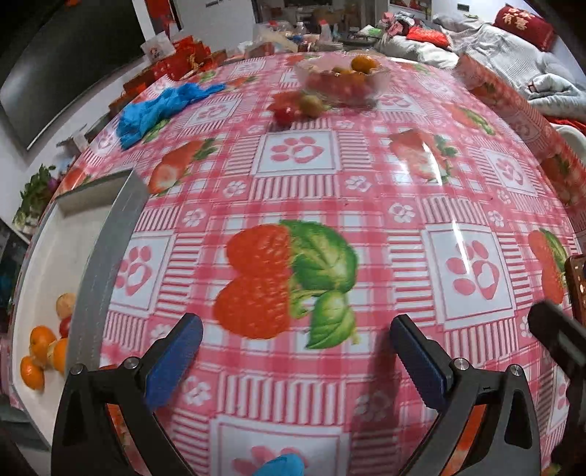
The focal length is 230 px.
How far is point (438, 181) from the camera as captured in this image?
15.8 centimetres

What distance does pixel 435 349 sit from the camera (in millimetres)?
72

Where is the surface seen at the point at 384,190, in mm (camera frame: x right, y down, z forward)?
(68, -46, 158)

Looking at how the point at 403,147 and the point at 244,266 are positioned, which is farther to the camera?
the point at 403,147

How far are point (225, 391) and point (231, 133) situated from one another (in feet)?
0.80

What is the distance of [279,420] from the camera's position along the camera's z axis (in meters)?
0.09

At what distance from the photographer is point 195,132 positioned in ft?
0.78

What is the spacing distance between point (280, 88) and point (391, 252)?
302 millimetres

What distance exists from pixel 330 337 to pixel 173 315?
0.10 meters

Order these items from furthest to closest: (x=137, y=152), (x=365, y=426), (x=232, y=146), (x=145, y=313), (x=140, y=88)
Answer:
(x=140, y=88) → (x=137, y=152) → (x=232, y=146) → (x=145, y=313) → (x=365, y=426)

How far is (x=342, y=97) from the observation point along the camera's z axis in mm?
217

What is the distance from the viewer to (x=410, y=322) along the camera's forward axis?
0.09 meters

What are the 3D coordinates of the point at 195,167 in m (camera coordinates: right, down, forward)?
(-0.099, -0.083, 0.199)

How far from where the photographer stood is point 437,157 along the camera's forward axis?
172 millimetres

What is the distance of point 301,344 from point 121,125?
48.0cm

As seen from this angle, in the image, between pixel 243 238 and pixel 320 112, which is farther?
pixel 320 112

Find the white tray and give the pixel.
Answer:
(44, 263)

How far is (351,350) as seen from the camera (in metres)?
0.11
